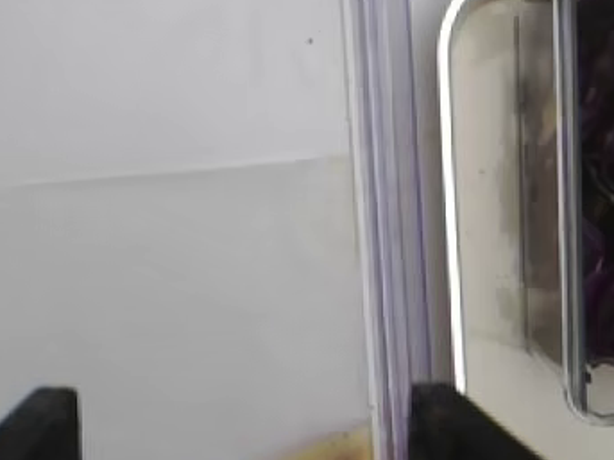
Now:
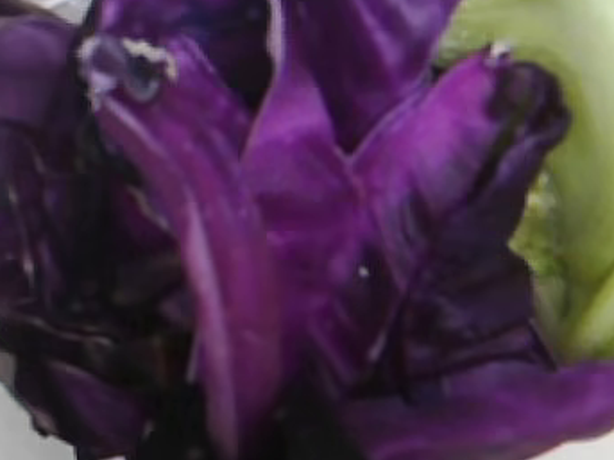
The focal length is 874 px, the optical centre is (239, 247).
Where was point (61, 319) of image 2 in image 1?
[602, 176]
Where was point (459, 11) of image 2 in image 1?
out of view
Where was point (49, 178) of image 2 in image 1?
out of view
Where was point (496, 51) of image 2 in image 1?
out of view
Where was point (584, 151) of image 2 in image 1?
out of view
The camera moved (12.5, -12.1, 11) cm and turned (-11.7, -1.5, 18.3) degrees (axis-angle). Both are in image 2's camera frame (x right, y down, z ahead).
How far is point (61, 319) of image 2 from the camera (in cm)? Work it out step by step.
In image 1: (602, 176)
Lens distortion: small
Corrected for the turn = (602, 176) rotated by (11.7, 1.5, -18.3) degrees = (576, -132)
Shift in x = 576 - 61 = 515 px
Pixels from centre = 576 - 239 = 337 px
Depth = (focal length × move right - pixels from centre × move ahead) / shift = (874 × 12.5 - 337 × 11) / 515 = (10925 - 3707) / 515 = 7218 / 515 = 14.0 cm
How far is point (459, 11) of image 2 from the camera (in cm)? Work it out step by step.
In image 1: out of view, so can't triangulate
Estimated depth ≈ 13.6 cm
